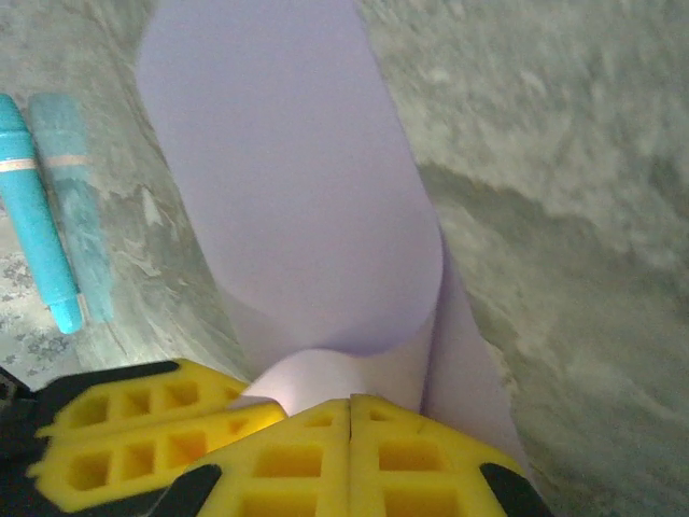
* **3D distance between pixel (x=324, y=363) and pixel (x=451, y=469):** 4.5 cm
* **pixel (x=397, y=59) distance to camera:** 7.1 cm
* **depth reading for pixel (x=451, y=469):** 6.3 cm
